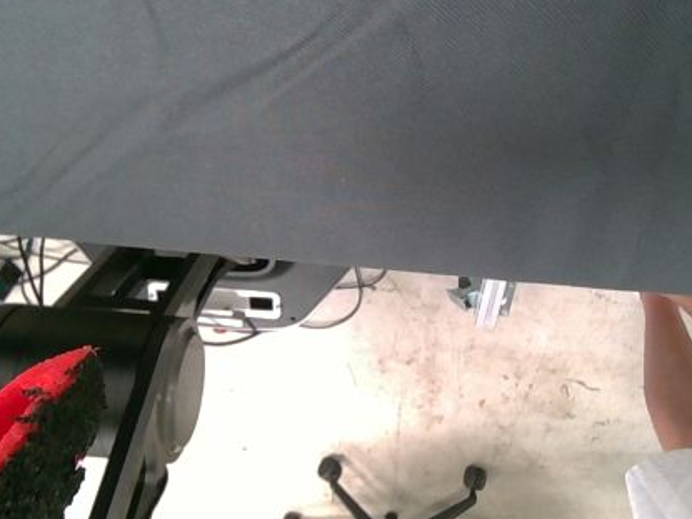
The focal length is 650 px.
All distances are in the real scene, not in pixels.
Question: distance between pixel <150, 398> and pixel <364, 114>? Tell me briefly.
Answer: About 29cm, straight-line.

Question: Let me know the depth of pixel <145, 506>. Tell me briefly.
Answer: About 45cm from the camera.

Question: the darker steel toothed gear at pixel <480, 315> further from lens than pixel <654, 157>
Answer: I don't see any darker steel toothed gear in this image.

Question: How far from the camera would you say the black stand at pixel <137, 379> is? Answer in a sentence.
Answer: It's roughly 43cm from the lens.

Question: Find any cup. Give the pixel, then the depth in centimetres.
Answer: I can't see the cup here.

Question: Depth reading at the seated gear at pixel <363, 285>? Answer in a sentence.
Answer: I can't tell, because I don't see any seated gear.

